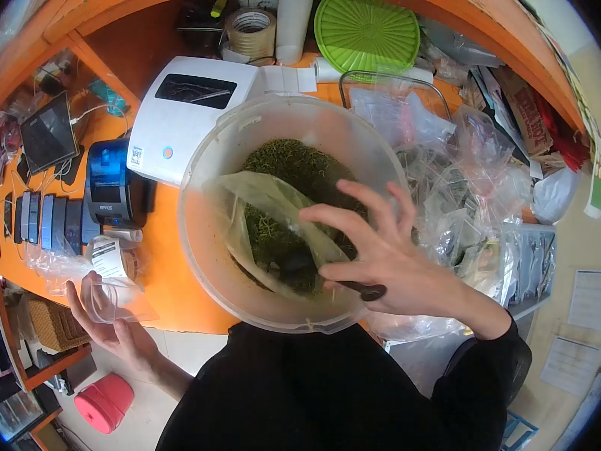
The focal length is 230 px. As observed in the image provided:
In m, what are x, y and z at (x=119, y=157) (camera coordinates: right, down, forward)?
(-0.330, -0.125, 0.317)

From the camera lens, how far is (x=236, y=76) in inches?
11.15

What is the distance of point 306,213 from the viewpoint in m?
0.184

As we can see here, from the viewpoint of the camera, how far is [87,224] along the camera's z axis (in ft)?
1.249

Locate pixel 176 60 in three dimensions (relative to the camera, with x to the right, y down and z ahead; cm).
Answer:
(-20.3, -27.8, 27.4)

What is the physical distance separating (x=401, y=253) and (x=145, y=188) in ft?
1.523

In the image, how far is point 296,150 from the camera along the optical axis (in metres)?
0.331

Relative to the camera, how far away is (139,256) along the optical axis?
406mm

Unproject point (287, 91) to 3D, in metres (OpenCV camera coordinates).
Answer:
(-0.026, -0.299, 0.457)

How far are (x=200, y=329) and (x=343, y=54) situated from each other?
660 millimetres

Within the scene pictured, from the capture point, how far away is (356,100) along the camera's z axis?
0.438 meters

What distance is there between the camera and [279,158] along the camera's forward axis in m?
0.327

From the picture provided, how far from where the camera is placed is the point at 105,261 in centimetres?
31.9

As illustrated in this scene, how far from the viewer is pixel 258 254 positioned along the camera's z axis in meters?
0.306

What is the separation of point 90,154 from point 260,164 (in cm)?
36.2
